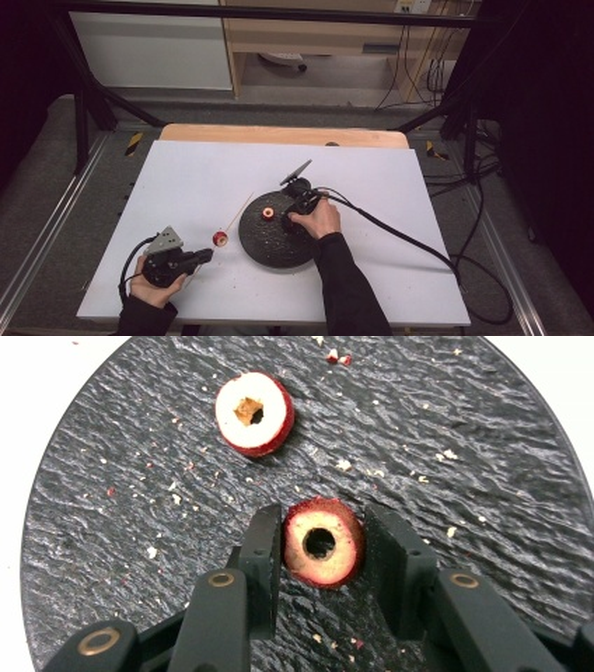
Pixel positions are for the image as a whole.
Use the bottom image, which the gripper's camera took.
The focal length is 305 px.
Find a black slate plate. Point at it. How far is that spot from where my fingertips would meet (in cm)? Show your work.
Where the fingertips would meet: pixel (320, 521), depth ~ 11.2 cm
Black slate plate: pixel (454, 476), depth ~ 10.5 cm
Ahead = object depth - fingertip depth = 10.5 - 11.2 = -0.7 cm
Right of the fingertips ~ 4.6 cm
Down from the fingertips ~ -1.6 cm
Straight-line distance = sqrt(ahead**2 + right**2 + down**2) = sqrt((-0.7)**2 + 4.6**2 + (-1.6)**2) = 4.9 cm
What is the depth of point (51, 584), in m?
0.127
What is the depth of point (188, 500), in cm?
13.0
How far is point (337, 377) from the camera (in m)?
0.116
